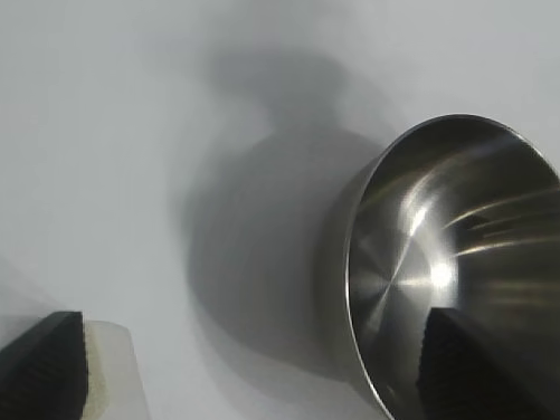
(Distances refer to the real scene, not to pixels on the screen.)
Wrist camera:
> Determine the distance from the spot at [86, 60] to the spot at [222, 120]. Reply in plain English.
9.6 centimetres or so.
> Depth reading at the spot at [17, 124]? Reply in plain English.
It's roughly 33.2 centimetres from the lens.
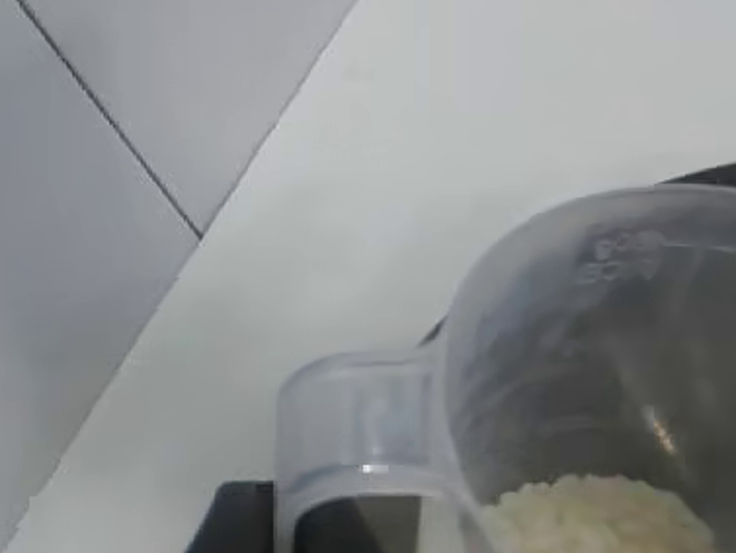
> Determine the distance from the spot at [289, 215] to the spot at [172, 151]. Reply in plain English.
6.5 centimetres or so.
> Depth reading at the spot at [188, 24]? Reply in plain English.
It's roughly 48.5 centimetres from the lens.
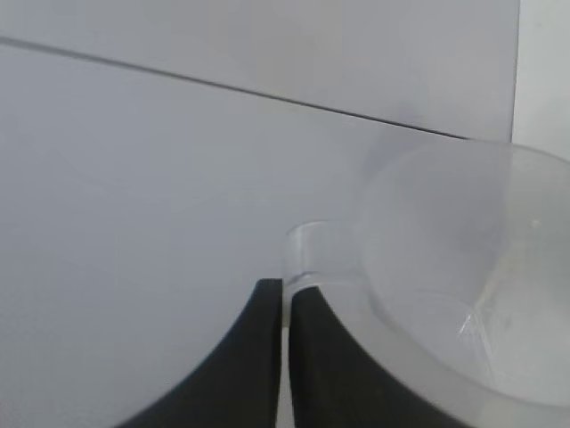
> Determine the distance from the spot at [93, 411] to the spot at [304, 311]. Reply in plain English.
24.6 centimetres or so.
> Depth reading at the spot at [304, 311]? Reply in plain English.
It's roughly 10.0 centimetres from the lens.
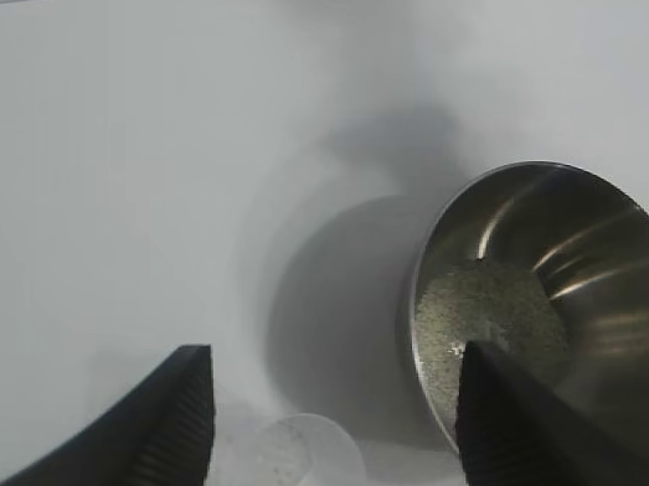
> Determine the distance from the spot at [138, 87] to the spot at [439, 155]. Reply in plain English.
23.3 centimetres or so.
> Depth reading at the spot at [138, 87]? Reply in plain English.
It's roughly 44.3 centimetres from the lens.
